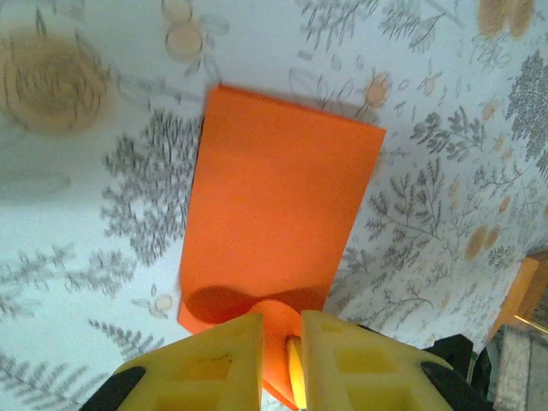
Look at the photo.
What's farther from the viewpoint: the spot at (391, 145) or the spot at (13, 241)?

Comparing how far the spot at (391, 145) and the spot at (13, 241) are from the camera, the farther is the spot at (391, 145).

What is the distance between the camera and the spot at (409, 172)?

The picture puts the spot at (409, 172) at a depth of 21.9 cm.

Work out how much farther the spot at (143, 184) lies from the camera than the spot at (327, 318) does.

The difference in camera distance, the spot at (143, 184) minus the spot at (327, 318), is 3.3 cm.

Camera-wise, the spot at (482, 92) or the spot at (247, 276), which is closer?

Of the spot at (482, 92) and the spot at (247, 276), the camera is closer to the spot at (247, 276).

